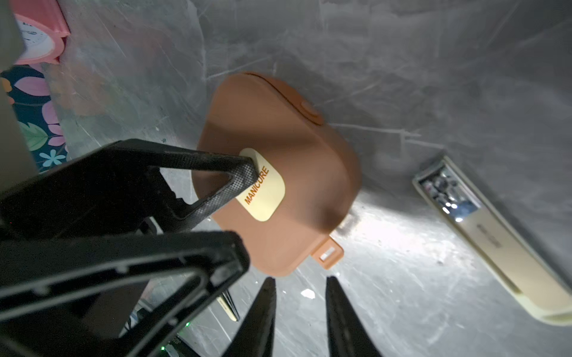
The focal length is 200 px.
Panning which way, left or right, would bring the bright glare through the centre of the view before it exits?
right

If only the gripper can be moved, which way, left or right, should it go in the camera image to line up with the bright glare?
right

